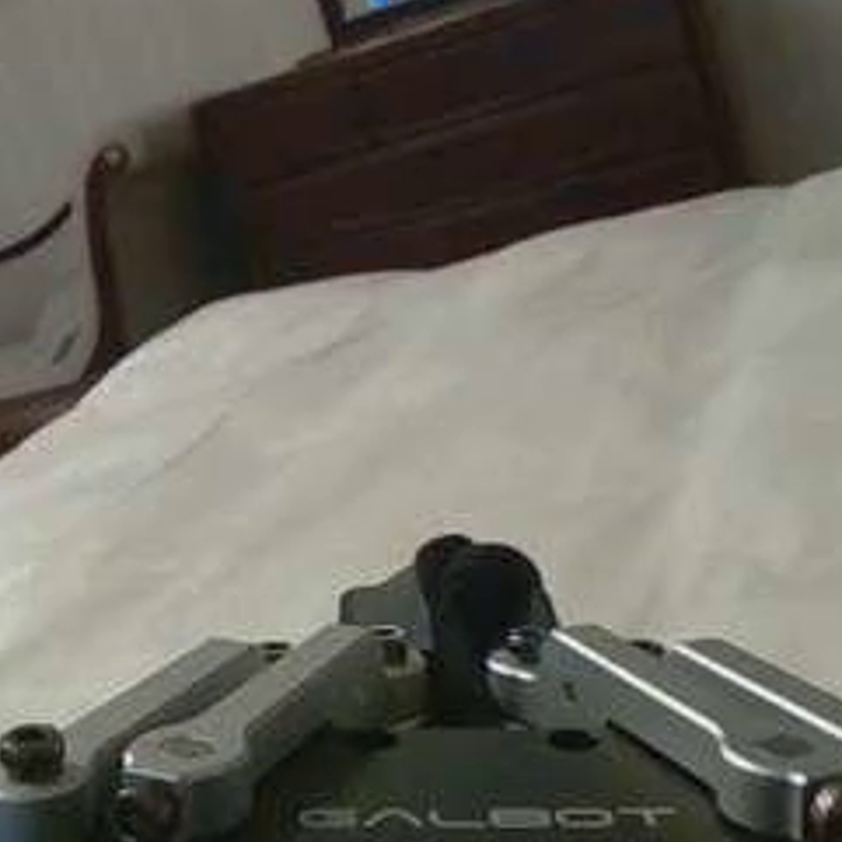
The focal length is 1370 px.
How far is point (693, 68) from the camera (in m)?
2.779
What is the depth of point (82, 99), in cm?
373.9
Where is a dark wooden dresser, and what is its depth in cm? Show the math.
Location: (522, 113)
Endpoints: (223, 193), (709, 63)
Apparent span = √((709 - 223)² + (193 - 63)²) = 503 px
True span ≈ 111.1 cm
Depth = focal length × true span / apparent span = 1370 × 111.1 / 503 = 302.6 cm
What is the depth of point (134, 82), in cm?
368.2
